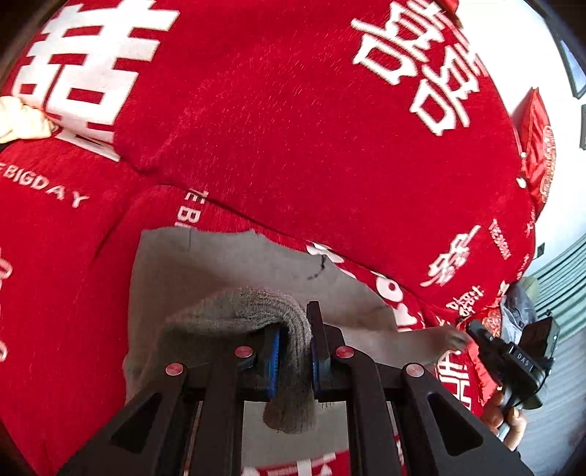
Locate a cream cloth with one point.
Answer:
(22,121)

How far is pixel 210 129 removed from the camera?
0.818 feet

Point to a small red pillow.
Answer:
(538,154)

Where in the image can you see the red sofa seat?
(55, 275)

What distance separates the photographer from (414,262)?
1.468 ft

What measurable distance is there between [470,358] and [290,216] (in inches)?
33.08

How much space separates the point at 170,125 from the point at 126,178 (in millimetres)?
126

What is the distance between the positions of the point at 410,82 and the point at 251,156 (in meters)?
0.258

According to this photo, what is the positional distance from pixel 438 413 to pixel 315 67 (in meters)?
0.333

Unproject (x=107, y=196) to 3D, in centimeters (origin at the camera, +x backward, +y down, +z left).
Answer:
(-24.1, -7.7, 27.2)

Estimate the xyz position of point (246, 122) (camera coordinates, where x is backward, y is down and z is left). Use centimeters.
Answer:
(-24.9, -16.0, 6.1)

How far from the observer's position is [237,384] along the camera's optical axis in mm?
63

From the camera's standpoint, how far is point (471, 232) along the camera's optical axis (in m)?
0.428

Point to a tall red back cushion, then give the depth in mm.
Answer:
(293,110), 248 mm

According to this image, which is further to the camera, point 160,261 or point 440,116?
point 440,116

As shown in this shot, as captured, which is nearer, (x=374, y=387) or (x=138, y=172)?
(x=374, y=387)

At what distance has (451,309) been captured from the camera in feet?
2.188

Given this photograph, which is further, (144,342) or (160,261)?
(160,261)

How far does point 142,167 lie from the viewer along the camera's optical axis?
0.926 feet

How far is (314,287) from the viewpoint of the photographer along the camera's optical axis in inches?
13.88

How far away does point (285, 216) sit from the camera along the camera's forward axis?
13.78 inches

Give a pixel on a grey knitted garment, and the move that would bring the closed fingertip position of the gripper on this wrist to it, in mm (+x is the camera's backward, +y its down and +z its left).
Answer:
[227, 271], offset (-143, -7, 83)
